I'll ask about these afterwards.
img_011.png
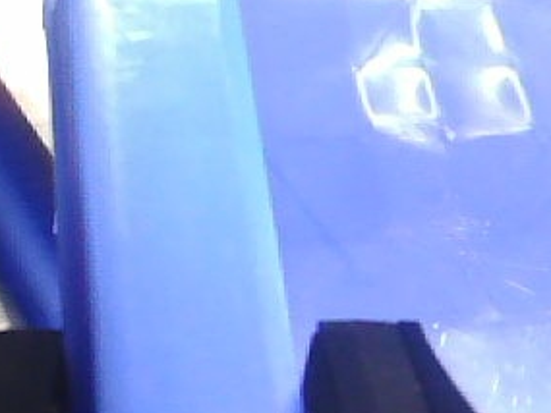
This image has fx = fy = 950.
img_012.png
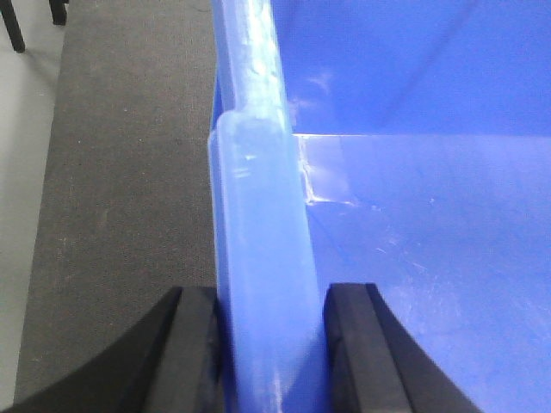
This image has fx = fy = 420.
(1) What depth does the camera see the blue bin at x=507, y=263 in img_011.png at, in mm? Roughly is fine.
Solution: It's 319 mm away.
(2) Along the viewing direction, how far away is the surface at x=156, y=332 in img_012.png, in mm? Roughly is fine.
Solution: Approximately 82 mm.
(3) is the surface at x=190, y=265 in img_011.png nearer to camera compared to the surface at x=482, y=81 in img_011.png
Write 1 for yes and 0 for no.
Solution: 1
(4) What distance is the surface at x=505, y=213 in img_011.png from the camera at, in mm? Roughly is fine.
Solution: Somewhere near 326 mm.
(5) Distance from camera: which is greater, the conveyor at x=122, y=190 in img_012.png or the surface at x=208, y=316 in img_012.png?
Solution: I'd go with the conveyor at x=122, y=190 in img_012.png.
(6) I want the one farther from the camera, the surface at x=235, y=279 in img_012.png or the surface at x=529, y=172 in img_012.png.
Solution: That would be the surface at x=529, y=172 in img_012.png.
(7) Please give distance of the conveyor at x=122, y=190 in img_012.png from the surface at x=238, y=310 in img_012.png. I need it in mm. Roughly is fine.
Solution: My estimate is 335 mm.
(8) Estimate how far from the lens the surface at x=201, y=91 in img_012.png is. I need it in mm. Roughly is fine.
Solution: I'd estimate 467 mm.
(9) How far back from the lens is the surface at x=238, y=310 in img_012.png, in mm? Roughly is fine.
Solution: That's 88 mm.
